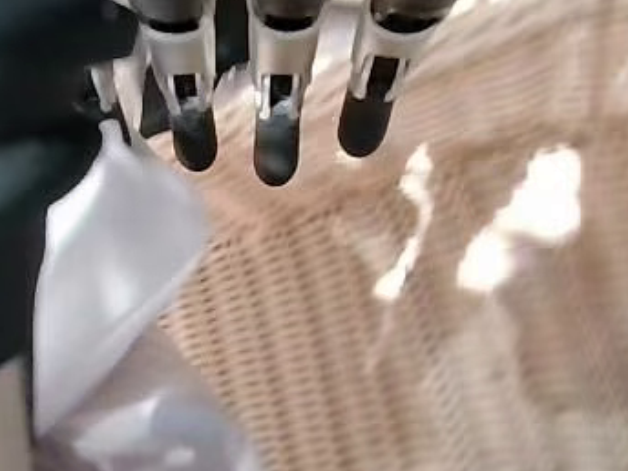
In camera coordinates, the spot at pixel (x=373, y=209) has a depth of 31.6 cm.
Of the spot at pixel (x=340, y=433) and the spot at pixel (x=13, y=298), the one with the larger depth is the spot at pixel (x=340, y=433).
The camera sees the spot at pixel (x=617, y=333) at a depth of 27.7 cm.
The estimated distance from the spot at pixel (x=563, y=183) to the spot at pixel (x=251, y=305) is 16.0 cm.
Comparing the spot at pixel (x=563, y=183) with the spot at pixel (x=395, y=46), the nearer to the camera is the spot at pixel (x=395, y=46).
From the lens, the spot at pixel (x=251, y=305) is about 31.9 cm away.
The direct distance between the spot at pixel (x=617, y=333) and the spot at pixel (x=13, y=298) works out to 27.4 cm.
